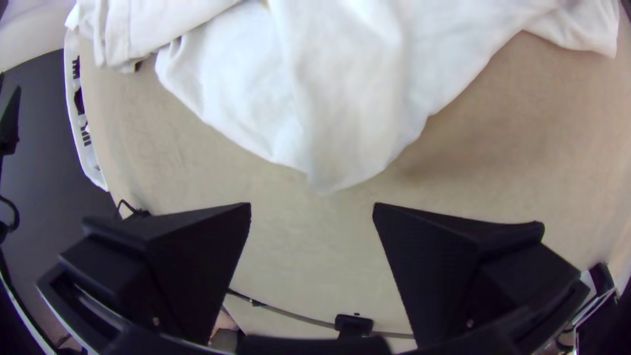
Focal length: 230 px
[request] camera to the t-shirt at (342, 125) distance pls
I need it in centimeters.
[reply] 9.5 cm
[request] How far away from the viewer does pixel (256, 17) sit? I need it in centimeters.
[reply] 10.9 cm
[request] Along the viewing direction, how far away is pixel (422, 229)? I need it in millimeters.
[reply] 69 mm
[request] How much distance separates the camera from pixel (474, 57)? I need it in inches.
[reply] 3.0 in
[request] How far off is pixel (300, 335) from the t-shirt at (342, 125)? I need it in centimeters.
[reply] 37.8 cm
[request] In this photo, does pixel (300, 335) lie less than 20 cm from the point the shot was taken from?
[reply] no
